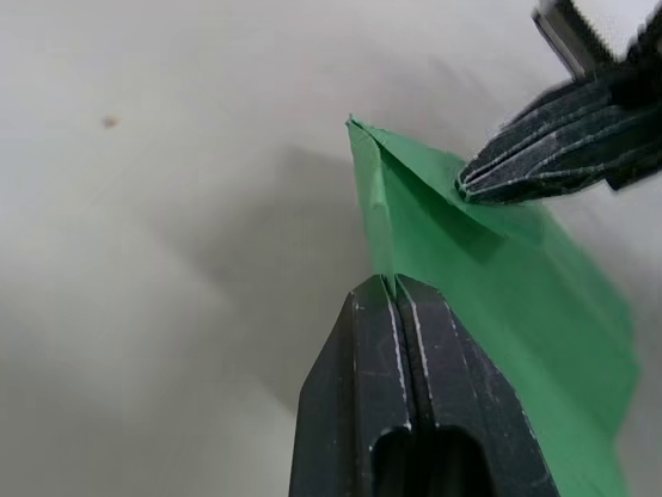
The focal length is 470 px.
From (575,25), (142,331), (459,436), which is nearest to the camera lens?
(459,436)

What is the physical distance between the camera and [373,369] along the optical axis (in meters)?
0.06

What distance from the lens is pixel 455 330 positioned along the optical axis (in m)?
0.07

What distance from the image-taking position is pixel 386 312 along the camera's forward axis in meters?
0.07

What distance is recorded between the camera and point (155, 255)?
5.41 inches

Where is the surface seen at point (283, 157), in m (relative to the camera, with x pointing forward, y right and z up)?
(0.172, -0.017, 0.033)

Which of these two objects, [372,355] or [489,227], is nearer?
[372,355]

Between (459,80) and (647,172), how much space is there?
123 millimetres

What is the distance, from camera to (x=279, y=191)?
163 mm

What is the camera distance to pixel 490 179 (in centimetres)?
13.6

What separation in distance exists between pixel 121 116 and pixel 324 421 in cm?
13.5

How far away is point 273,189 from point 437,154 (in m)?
0.06

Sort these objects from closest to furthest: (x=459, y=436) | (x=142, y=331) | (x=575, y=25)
(x=459, y=436) < (x=142, y=331) < (x=575, y=25)

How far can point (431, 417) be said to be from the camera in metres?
0.06

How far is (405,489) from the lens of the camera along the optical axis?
6.1cm

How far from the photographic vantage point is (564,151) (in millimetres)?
137

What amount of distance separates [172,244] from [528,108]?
0.380ft

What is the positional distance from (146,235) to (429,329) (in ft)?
0.32

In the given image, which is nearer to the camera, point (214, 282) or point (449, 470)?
point (449, 470)

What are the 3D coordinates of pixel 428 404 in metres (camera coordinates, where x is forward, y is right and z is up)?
(0.060, 0.013, -0.020)

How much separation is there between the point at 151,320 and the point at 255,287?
0.03 m

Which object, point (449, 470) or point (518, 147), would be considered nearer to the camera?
point (449, 470)

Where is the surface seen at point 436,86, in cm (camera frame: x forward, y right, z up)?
(24.3, 5.5, 8.4)
